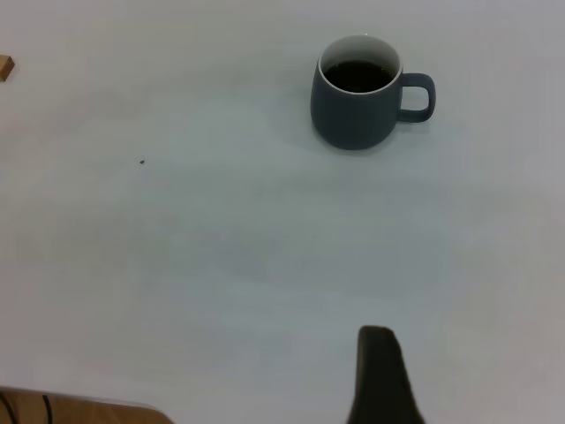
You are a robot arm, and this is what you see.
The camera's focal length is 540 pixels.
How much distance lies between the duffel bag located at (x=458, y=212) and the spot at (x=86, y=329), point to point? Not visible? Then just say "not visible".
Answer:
not visible
Compute the depth of the spot at (x=461, y=59) in camera coordinates.
Answer:
64.7 centimeters
Point to the grey cup, then give the depth in centimetres. Not visible? Then just say "not visible".
Answer:
(x=357, y=101), 50.6 centimeters
